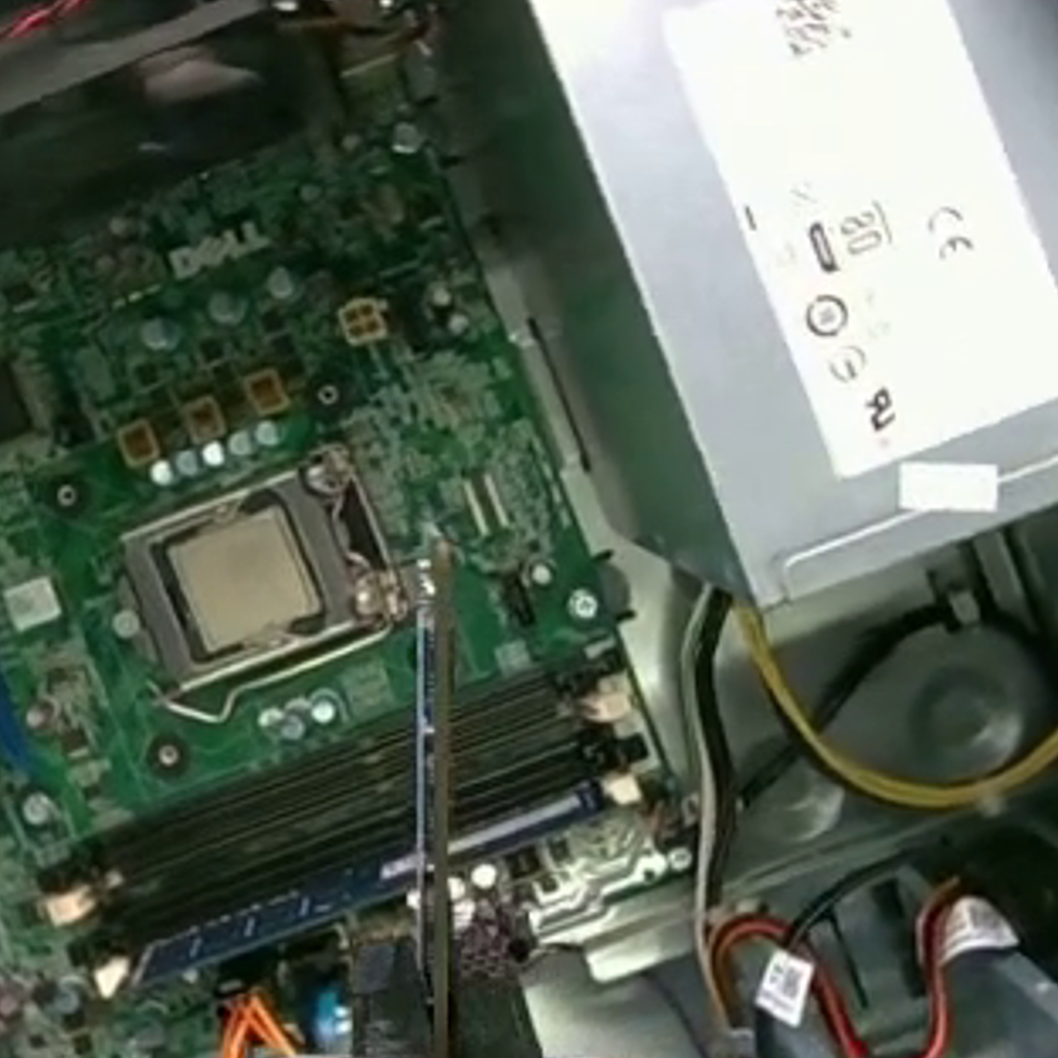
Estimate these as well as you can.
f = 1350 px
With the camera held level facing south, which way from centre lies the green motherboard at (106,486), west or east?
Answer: East.
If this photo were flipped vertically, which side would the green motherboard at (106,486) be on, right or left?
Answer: Left.
